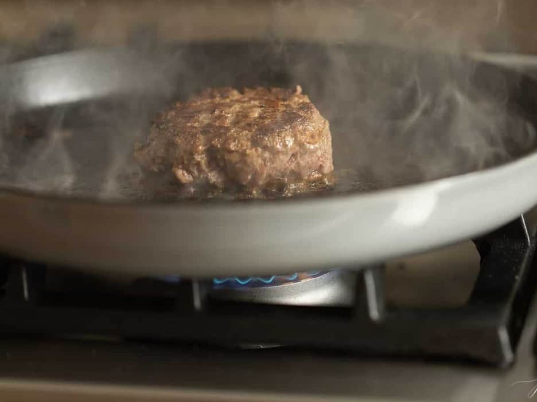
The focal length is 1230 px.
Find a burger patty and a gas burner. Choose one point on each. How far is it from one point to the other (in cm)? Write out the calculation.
Burger patty: at (240, 139), depth: about 60.5 cm
Gas burner: at (290, 288), depth: about 55.9 cm
Difference across the image: about 7.4 cm
Depth difference = 60.5 - 55.9 = 4.6 cm
Straight-line distance = sqrt(difference across the image^2 + depth difference^2) = sqrt(7.4^2 + 4.6^2) = 8.7 cm
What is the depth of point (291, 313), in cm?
50.9
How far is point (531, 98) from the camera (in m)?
0.665
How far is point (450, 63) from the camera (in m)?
0.720
